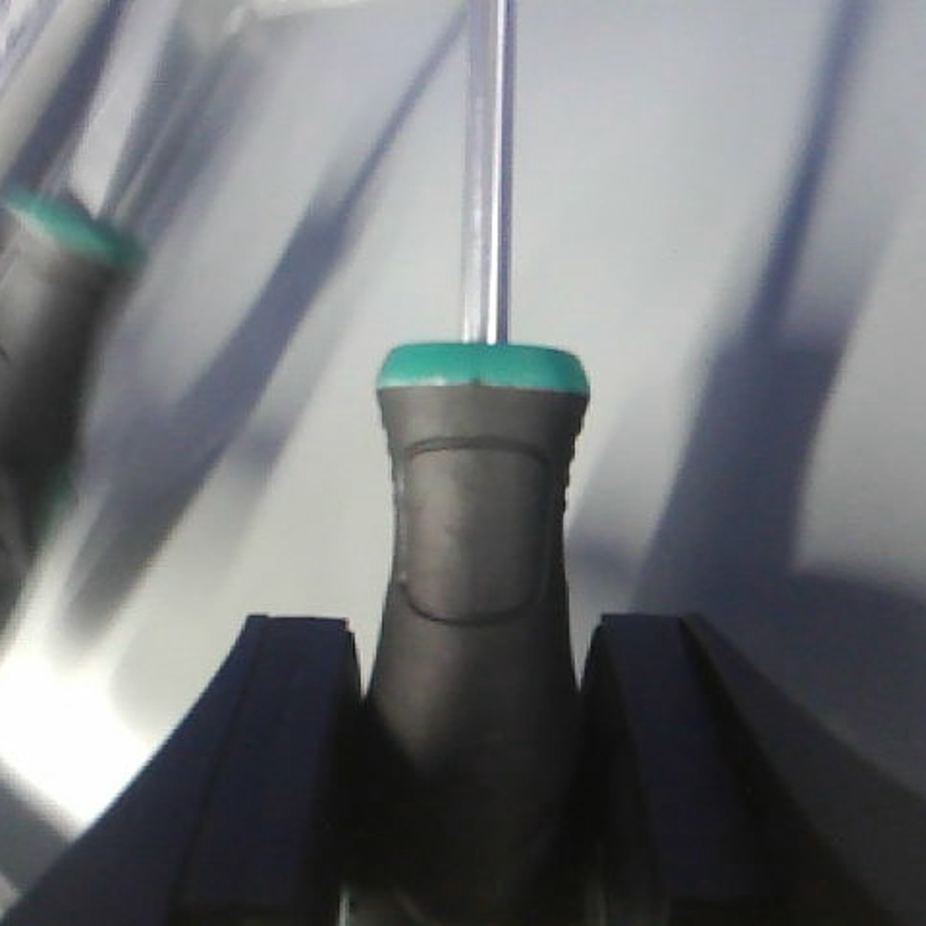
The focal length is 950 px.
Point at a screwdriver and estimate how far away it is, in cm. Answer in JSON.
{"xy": [469, 703], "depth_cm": 9.3}
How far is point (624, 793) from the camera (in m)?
0.090
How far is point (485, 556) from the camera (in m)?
0.094
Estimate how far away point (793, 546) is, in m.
0.158
